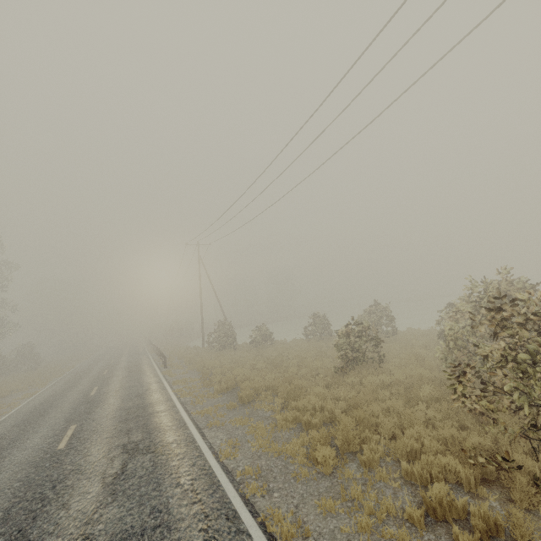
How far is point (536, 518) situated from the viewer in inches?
158

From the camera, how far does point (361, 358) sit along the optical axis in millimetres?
12188

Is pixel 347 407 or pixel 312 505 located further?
pixel 347 407

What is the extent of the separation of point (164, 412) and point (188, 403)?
1373 mm

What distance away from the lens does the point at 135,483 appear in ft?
19.3

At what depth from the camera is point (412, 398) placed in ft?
26.5

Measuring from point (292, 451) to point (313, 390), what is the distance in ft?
12.2

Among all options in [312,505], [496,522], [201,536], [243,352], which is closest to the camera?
[496,522]

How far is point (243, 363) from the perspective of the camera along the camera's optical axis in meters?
18.5

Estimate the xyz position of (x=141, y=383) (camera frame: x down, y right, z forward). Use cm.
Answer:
(668, -763, 1602)

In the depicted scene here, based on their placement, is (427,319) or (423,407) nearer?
(423,407)

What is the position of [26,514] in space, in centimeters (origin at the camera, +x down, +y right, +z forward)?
(477, -477, 529)

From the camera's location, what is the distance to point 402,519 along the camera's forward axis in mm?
4266

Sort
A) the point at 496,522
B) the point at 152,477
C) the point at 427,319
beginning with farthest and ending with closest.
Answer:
the point at 427,319 > the point at 152,477 > the point at 496,522

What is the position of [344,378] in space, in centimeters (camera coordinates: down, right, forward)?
(445, 305, 1116)

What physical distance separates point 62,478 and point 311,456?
5940mm

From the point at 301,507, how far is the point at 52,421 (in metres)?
11.4

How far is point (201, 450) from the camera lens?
7039 mm

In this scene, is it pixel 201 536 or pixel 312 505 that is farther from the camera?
pixel 312 505

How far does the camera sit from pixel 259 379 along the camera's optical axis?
1267cm
